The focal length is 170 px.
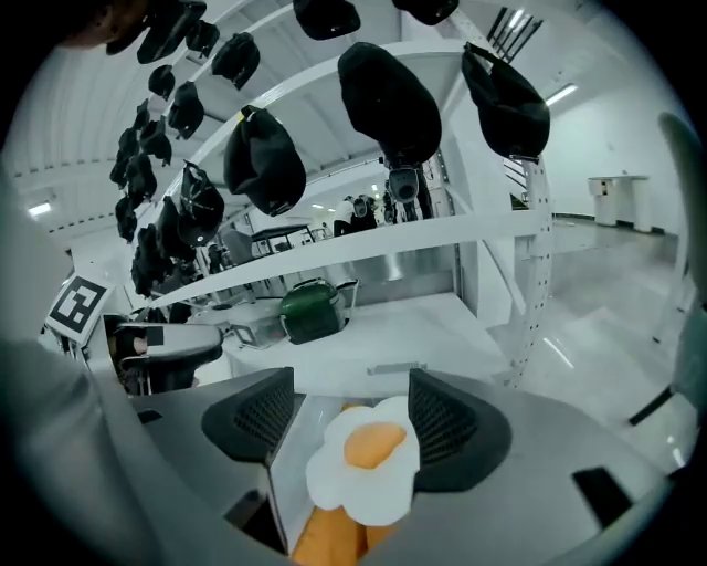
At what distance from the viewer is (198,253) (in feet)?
3.854

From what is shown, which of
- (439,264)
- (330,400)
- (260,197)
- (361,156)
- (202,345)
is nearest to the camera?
(202,345)

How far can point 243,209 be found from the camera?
94.6 cm

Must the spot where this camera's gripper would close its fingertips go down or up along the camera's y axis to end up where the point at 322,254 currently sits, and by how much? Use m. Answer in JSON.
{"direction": "up", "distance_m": 0.120}

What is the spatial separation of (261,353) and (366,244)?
0.801 metres

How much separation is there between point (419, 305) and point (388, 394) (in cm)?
51.6

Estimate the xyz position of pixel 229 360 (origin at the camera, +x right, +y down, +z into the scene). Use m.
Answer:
(-0.417, 0.257, 0.477)

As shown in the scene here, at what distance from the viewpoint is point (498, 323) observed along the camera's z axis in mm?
701

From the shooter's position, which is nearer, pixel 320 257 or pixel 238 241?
pixel 320 257

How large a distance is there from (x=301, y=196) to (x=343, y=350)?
0.575m

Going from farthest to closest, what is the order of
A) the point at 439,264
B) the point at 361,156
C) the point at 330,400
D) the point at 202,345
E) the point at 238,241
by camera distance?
1. the point at 238,241
2. the point at 439,264
3. the point at 361,156
4. the point at 330,400
5. the point at 202,345

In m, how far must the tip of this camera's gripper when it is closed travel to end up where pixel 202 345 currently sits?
0.135

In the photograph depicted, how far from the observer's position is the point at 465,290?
78.9cm

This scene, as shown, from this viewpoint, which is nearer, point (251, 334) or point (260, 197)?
point (260, 197)

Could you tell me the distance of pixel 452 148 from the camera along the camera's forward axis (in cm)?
54.4

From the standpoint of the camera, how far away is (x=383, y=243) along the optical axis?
0.305 metres

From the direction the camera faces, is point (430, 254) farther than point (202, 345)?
Yes

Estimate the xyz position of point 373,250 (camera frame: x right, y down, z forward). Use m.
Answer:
(0.048, -0.071, 0.313)

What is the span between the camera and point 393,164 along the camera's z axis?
0.861ft

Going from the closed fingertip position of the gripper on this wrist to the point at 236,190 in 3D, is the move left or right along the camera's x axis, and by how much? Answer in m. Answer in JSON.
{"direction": "left", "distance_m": 0.195}

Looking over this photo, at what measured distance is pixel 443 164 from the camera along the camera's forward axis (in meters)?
0.646

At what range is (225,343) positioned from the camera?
97.0 centimetres

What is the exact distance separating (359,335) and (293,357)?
1.035 ft

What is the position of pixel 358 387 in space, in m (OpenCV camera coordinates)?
(0.030, 0.316, 0.476)

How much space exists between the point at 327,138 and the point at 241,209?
2.574ft

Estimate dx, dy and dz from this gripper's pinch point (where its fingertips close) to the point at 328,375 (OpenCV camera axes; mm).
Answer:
(-66, 263, 445)

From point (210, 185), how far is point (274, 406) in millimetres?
538
